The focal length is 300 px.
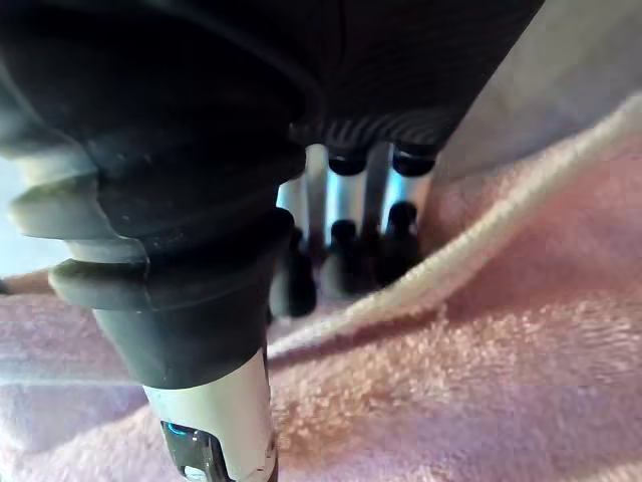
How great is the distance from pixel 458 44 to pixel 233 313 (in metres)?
0.073

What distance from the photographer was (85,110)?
0.039 metres

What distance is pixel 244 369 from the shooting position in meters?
0.079

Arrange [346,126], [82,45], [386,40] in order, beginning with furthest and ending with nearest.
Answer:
[346,126] → [386,40] → [82,45]

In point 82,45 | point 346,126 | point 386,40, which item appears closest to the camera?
point 82,45

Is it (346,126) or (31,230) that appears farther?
(346,126)

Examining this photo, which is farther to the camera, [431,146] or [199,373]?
[431,146]

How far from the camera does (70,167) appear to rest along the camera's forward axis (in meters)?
0.044

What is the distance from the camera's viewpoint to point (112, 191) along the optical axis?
4.6cm

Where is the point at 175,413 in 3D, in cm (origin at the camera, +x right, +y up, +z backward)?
(-3.3, -3.9, -7.5)

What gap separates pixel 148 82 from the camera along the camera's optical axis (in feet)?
0.132

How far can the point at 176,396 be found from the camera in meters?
0.073

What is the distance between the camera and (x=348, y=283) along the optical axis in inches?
5.32

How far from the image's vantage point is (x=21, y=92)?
0.035m

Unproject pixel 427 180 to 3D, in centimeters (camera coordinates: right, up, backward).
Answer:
(4.8, 3.0, -12.7)

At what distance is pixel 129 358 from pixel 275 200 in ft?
0.159

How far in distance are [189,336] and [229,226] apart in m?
0.027

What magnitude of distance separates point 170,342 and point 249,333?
17mm

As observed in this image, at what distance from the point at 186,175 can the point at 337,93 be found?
0.043 m

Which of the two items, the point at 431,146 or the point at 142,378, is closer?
the point at 142,378

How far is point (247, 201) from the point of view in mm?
57

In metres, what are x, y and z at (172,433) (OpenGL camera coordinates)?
(-0.036, -0.046, -0.078)

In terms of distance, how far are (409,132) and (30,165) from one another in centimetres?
8.9
